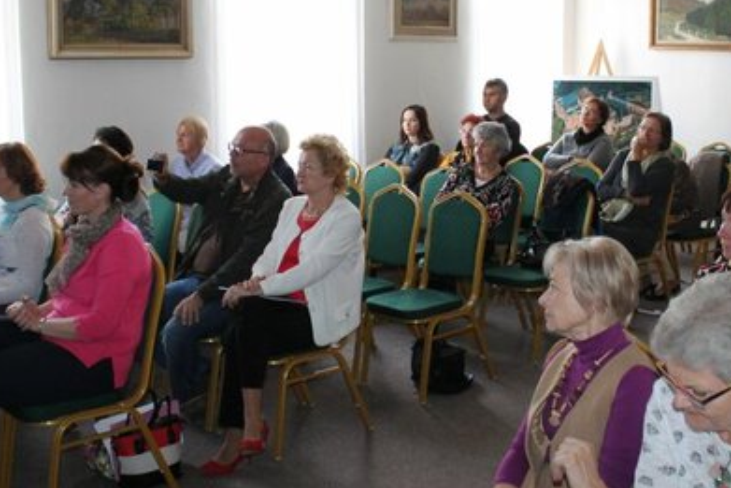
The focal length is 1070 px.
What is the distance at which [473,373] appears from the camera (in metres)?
5.37

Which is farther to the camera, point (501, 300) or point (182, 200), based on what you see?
point (501, 300)

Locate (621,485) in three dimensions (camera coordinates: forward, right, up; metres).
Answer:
(2.37, 0.57, -0.54)

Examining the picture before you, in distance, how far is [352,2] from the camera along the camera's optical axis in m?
7.98

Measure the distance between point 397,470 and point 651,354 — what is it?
2035 mm

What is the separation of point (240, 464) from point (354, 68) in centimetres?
443

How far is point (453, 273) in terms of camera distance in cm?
525

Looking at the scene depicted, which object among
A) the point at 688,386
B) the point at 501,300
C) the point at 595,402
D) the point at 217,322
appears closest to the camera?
the point at 688,386

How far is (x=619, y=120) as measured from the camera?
9.32 metres

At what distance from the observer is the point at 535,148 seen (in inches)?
367

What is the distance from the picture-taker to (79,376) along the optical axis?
3672 millimetres

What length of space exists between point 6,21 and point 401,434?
3.45 metres

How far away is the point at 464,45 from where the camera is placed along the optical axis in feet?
29.7

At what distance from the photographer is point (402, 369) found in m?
5.46

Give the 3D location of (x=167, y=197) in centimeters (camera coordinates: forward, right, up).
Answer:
(505, -92, 22)

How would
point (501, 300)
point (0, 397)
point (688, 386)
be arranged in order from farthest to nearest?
1. point (501, 300)
2. point (0, 397)
3. point (688, 386)

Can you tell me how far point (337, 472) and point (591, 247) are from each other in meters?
1.89

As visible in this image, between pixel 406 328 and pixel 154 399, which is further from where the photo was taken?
pixel 406 328

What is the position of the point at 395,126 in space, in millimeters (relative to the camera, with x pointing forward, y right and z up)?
(8553, 241, 945)

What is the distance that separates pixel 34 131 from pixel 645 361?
4796 mm

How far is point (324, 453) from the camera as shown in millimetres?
4359

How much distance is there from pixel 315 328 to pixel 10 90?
2955mm

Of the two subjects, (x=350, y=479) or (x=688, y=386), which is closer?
(x=688, y=386)
